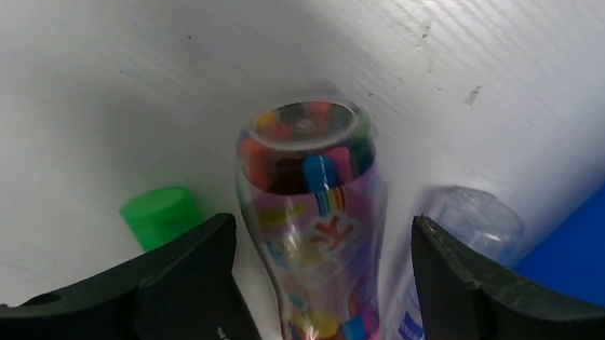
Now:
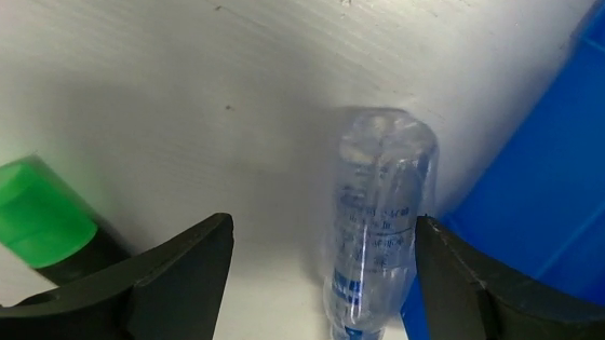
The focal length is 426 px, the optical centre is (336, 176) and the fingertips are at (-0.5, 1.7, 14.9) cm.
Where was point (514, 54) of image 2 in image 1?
[585, 160]
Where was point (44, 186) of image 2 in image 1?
[196, 210]
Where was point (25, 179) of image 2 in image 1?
[185, 202]
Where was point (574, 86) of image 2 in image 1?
out of view
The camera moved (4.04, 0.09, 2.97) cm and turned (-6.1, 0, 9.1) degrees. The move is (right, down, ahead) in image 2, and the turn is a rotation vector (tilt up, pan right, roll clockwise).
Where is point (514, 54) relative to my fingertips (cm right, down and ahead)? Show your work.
In image 1: (585, 160)
Lens distortion: small
Without the rotation = (585, 160) rotated by (6.1, 0, -9.1) degrees = (579, 74)
Disparity in x = 579 - 514 = 65 px
Pixels from centre = 579 - 336 = 243 px
Depth = (focal length · move right - pixels from centre · move ahead) / disparity = (426 · 4.04 - 243 · 2.97) / 65 = (1721.04 - 721.71) / 65 = 999.33 / 65 = 15.4 cm
Right of the camera = (x - centre x) · depth / focal length = (514 - 336) · 15.4 / 426 = 6.4 cm
Down from the camera = (y - centre y) · depth / focal length = (54 - 176) · 15.4 / 426 = -4.4 cm
Offset = (right, down, depth) - fingertips = (6.4, -4.4, 15.4) - (-0.5, 1.7, 14.9) = (6.9, -6.1, 0.5) cm
If I closed now, would that point be between the fingertips? no
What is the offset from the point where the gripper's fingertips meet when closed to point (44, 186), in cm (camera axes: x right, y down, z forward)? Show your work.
In image 1: (196, 210)
Lens distortion: small
Without the rotation = (196, 210) rotated by (6.1, 0, -9.1) degrees = (200, 186)
Disparity in x = 200 - 44 = 156 px
Pixels from centre = 200 - 336 = -136 px
Depth = (focal length · move right - pixels from centre · move ahead) / disparity = (426 · 4.04 - (-136) · 2.97) / 156 = (1721.04 - (-403.92)) / 156 = 2124.96 / 156 = 13.6 cm
Right of the camera = (x - centre x) · depth / focal length = (44 - 336) · 13.6 / 426 = -9.3 cm
Down from the camera = (y - centre y) · depth / focal length = (186 - 176) · 13.6 / 426 = 0.3 cm
Offset = (right, down, depth) - fingertips = (-9.3, 0.3, 13.6) - (-0.5, 1.7, 14.9) = (-8.8, -1.4, -1.3) cm
If I closed now, would that point be between the fingertips? no
